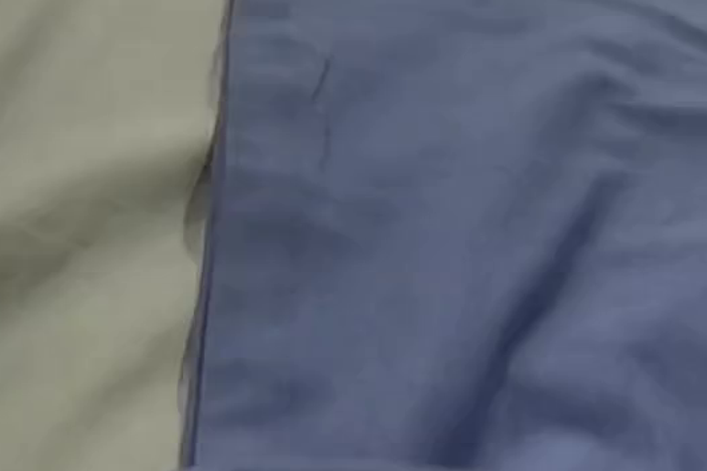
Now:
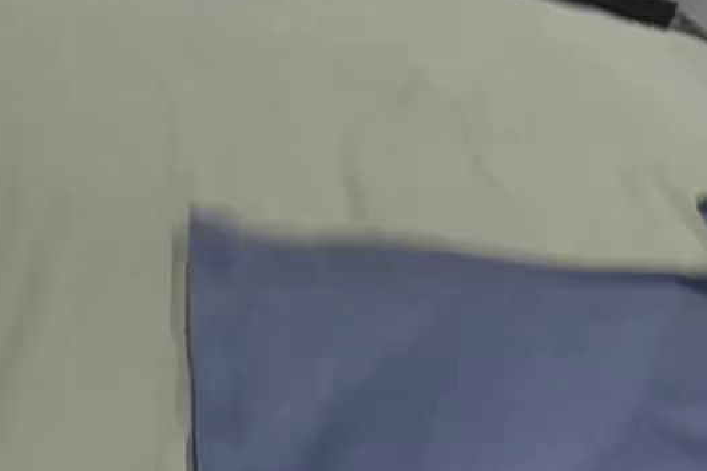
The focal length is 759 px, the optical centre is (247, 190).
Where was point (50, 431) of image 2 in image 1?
[82, 131]
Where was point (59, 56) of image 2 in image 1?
out of view
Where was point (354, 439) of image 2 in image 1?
[513, 149]
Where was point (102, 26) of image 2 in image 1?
out of view
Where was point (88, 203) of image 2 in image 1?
out of view
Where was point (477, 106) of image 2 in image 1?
out of view
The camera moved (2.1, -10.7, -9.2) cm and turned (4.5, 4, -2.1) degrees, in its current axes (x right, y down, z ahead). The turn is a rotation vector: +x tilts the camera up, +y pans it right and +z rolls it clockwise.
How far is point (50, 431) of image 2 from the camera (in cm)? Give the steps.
Match in image 1: (82, 131)
Lens distortion: too large to triangulate
Depth ≈ 31.2 cm
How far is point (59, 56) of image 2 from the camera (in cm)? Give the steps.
Match in image 1: out of view, so can't triangulate
Depth ≈ 62.0 cm
